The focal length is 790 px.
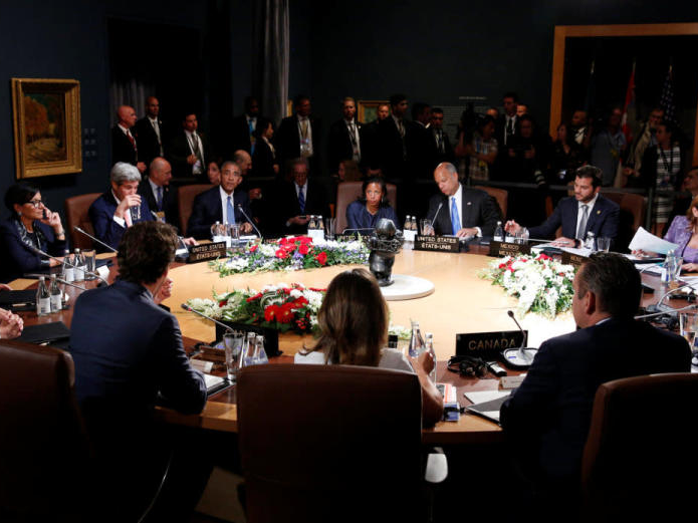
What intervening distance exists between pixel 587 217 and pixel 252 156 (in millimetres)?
4040

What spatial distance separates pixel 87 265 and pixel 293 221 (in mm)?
2708

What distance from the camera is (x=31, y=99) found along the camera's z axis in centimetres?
677

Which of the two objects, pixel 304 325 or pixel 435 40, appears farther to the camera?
pixel 435 40

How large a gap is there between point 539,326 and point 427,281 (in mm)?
878

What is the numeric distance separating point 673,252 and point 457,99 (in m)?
6.16

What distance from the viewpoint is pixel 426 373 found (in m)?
2.49

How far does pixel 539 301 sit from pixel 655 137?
5.35 meters

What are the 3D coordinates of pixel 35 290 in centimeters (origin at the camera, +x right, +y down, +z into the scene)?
(-152, 14, 388)

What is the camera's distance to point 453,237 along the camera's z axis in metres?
5.17

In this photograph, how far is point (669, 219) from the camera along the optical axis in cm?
745

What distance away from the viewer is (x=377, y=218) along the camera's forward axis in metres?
5.86

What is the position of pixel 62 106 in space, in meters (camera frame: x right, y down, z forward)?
(-2.54, -1.37, 7.09)

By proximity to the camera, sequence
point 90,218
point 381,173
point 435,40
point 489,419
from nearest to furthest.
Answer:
point 489,419, point 90,218, point 381,173, point 435,40

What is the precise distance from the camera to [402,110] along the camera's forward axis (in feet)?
29.2

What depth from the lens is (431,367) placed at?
8.33ft

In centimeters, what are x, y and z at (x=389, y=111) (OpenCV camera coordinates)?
(47, -175, 921)

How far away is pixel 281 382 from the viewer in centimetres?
198

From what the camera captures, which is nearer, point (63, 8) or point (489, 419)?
point (489, 419)

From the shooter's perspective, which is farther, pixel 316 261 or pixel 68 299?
pixel 316 261

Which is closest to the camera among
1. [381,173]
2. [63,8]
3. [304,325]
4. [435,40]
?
[304,325]

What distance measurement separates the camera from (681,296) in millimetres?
3827

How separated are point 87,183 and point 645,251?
5.11 metres
